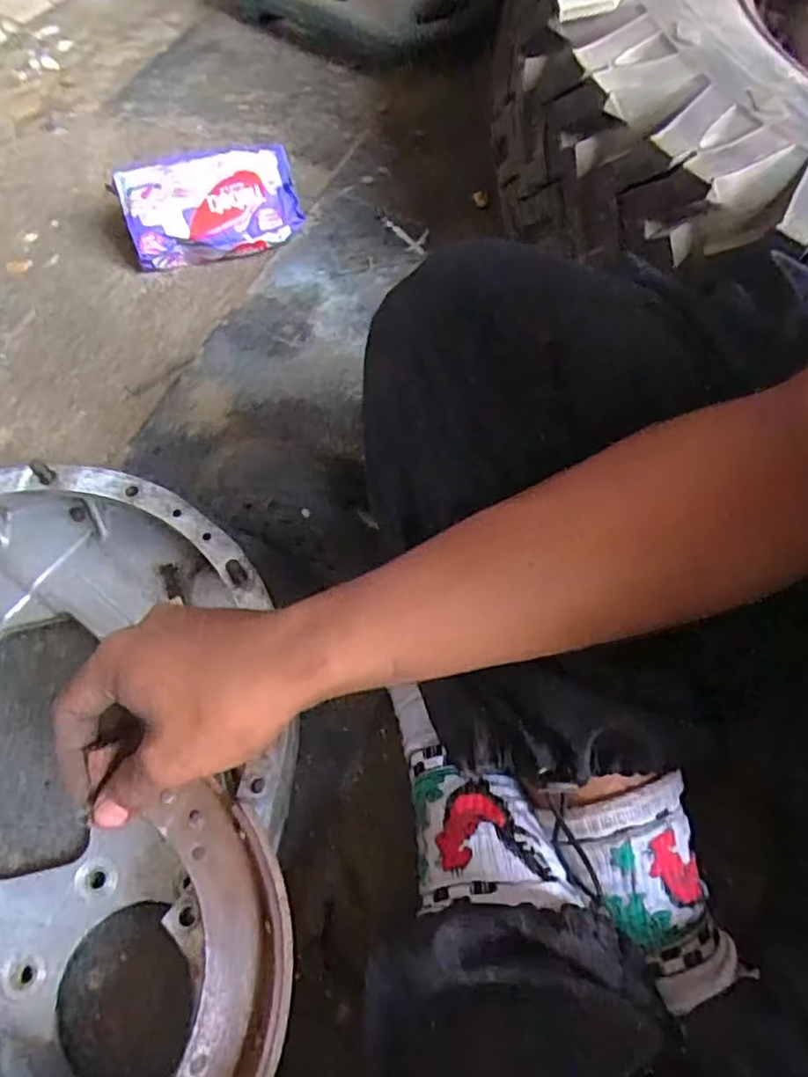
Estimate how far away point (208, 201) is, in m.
0.59
